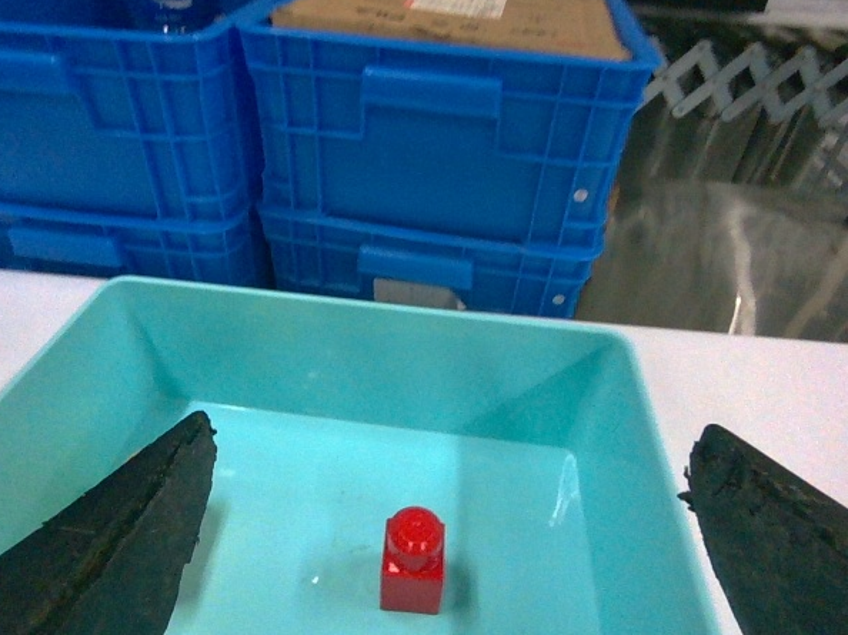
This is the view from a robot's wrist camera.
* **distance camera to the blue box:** 35.8 centimeters
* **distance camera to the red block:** 27.2 centimeters
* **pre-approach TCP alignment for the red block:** left 0.4 centimeters; down 17.2 centimeters
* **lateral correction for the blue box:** left
